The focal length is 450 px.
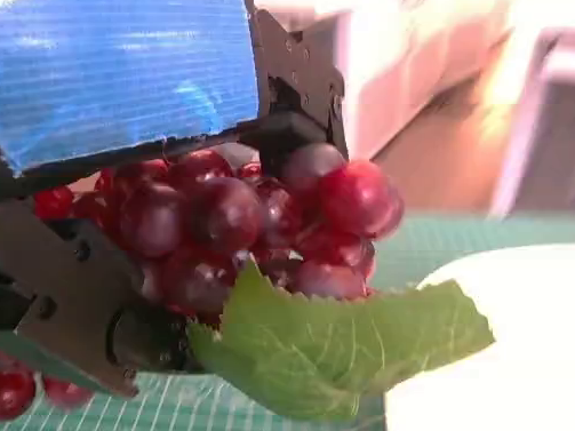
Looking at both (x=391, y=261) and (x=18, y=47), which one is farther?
(x=391, y=261)

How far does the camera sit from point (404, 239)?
362 mm

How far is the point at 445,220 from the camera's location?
385 mm

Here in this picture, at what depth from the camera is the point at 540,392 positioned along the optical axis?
0.235m

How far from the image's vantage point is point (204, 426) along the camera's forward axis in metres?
0.222

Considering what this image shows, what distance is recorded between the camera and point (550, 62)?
40.80 inches

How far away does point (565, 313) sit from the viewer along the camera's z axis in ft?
0.840

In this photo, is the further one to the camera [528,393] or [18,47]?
[528,393]

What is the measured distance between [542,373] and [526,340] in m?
0.018

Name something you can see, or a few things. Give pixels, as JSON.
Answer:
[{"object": "grapes", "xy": [226, 220]}, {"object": "green leaf", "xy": [335, 340]}]

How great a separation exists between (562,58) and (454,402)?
1056 mm

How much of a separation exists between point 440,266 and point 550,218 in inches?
4.93

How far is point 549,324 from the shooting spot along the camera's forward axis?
25.5 centimetres

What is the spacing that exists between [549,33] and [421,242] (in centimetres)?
90.8

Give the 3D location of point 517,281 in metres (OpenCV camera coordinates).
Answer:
(0.128, 0.037, 0.257)

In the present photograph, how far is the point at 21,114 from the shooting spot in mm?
53

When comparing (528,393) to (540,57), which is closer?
(528,393)

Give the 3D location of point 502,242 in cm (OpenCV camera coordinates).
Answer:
(16.6, 2.1, 35.7)
